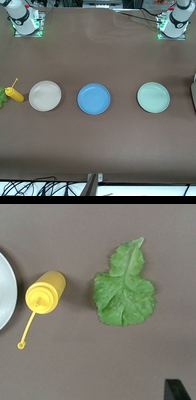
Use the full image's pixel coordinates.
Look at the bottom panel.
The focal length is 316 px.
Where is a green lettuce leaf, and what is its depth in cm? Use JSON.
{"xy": [125, 288], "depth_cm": 57.8}
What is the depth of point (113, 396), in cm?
62.8
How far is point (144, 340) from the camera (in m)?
0.61
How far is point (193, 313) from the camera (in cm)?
60.2
